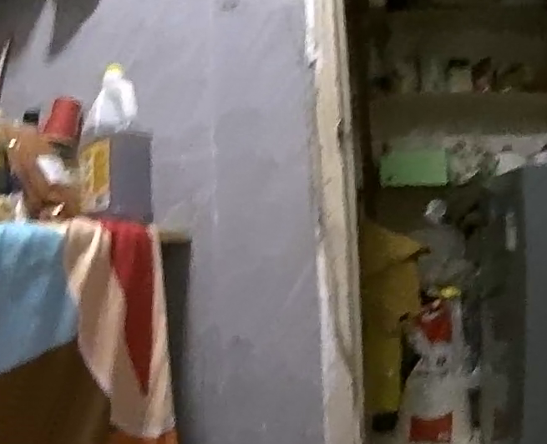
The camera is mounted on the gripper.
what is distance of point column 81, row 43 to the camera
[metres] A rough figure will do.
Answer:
0.90 m
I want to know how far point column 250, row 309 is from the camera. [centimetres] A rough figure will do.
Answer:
79 cm
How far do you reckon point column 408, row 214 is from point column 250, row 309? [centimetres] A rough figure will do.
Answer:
120 cm
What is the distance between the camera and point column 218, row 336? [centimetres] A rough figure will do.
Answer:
81 cm
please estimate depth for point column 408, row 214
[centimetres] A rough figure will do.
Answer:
186 cm
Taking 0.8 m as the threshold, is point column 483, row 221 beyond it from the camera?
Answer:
Yes
